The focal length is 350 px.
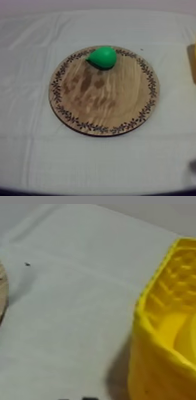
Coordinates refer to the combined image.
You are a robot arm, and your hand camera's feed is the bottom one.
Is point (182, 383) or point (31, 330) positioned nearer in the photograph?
point (182, 383)

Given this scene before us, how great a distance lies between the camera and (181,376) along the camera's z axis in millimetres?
243

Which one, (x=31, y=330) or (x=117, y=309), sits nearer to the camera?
(x=31, y=330)

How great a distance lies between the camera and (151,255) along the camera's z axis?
21.61 inches

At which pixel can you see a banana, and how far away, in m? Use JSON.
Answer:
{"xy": [188, 337], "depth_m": 0.386}

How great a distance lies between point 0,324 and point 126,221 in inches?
13.34

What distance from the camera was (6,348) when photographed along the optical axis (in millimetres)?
343

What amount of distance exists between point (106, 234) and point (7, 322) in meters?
0.261

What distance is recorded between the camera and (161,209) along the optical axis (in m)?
0.625

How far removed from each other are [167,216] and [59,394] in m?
0.427

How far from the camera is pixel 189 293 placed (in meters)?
0.429

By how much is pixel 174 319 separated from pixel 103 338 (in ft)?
0.335

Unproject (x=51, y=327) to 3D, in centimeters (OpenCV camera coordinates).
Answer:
(-5.0, 2.7, 37.9)

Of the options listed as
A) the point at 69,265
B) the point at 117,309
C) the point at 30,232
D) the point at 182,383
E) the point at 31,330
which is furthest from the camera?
the point at 30,232

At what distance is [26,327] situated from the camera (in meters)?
0.371

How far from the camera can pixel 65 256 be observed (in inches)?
19.27

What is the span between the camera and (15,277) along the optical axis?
431 mm

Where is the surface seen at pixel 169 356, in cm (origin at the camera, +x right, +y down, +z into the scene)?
(5.0, 3.8, 24.2)
